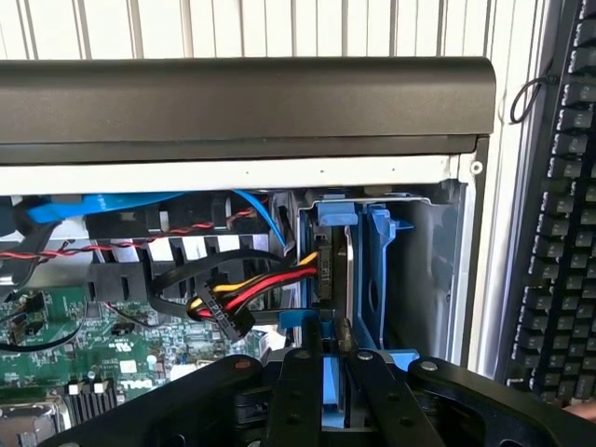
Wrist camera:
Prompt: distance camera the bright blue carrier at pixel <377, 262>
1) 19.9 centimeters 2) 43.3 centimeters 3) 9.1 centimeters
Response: 1)

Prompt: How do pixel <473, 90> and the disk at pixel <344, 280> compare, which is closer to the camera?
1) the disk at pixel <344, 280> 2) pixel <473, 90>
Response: 2)

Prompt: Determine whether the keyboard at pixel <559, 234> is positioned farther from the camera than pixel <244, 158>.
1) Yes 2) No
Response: 1)

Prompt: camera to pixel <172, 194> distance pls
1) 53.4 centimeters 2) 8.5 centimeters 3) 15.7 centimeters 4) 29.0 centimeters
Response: 3)

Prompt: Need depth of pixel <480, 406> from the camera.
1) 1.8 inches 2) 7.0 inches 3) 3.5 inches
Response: 3)

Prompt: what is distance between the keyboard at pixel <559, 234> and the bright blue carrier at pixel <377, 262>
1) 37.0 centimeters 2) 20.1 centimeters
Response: 2)

